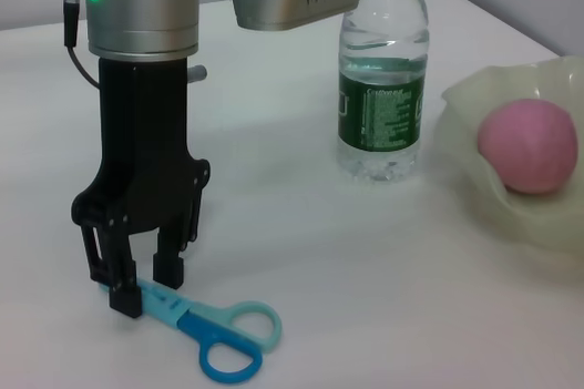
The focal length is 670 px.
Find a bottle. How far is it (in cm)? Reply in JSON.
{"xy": [381, 69], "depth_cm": 45.3}
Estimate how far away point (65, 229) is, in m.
0.47
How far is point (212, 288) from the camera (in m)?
0.42
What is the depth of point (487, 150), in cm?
47.4
